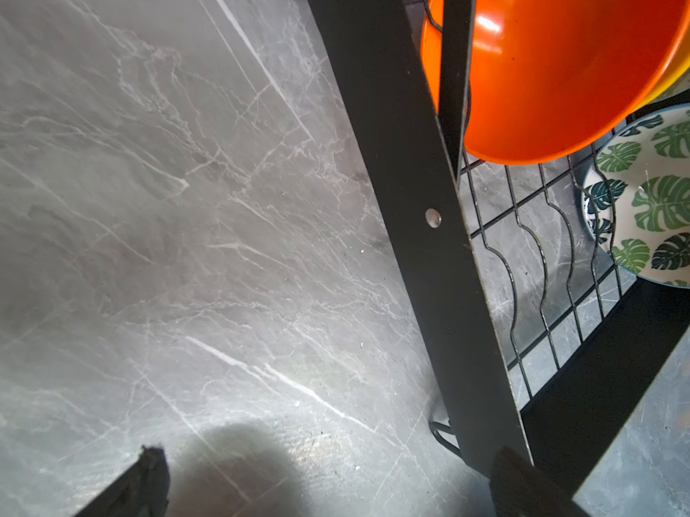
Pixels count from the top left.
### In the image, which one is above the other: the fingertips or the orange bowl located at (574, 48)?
The orange bowl located at (574, 48) appears above the fingertips in the image.

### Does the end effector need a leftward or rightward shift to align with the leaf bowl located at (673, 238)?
Right, as far as I can tell.

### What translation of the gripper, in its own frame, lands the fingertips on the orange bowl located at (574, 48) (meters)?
Go 0.121 m right, 0.109 m up and 0.136 m forward.

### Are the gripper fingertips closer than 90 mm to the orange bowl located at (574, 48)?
nope

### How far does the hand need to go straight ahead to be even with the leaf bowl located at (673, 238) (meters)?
That'd be 0.193 m.

